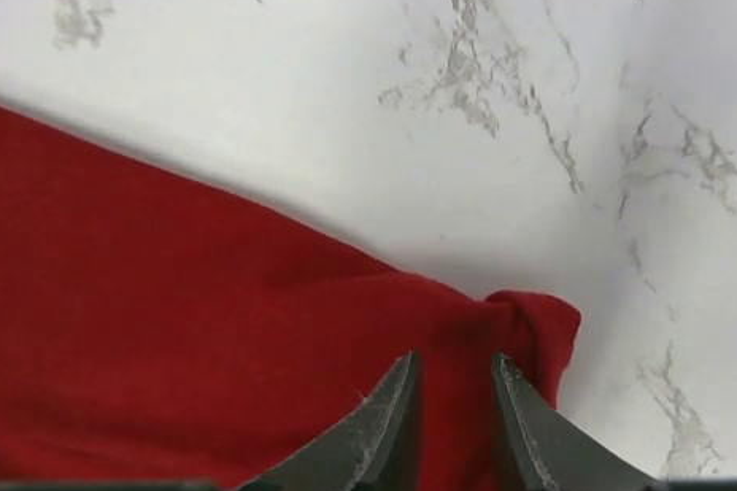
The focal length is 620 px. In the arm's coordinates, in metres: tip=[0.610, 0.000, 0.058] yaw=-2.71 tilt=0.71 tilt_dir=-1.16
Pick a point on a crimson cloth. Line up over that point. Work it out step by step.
Crimson cloth: at (159, 329)
Where the gripper would land: (453, 343)
Gap right in the picture ≈ -0.085 m
Gap up in the picture ≈ 0.004 m
Picture right, in the arm's axes = (cos(yaw), sin(yaw)) = (cos(-2.71), sin(-2.71)) = (-0.908, -0.418)
Picture up, in the arm's axes = (-sin(yaw), cos(yaw)) = (0.418, -0.908)
Move = gap right · picture right + gap up · picture up = -0.085 · (-0.908, -0.418) + 0.004 · (0.418, -0.908) = (0.079, 0.032) m
New position = tip + move = (0.610, 0.000) + (0.079, 0.032) = (0.689, 0.032) m
Length of the move = √(0.079² + 0.032²) = 0.085 m
Already lined up (within 0.02 m)? 0.085 ≥ 0.02, so no
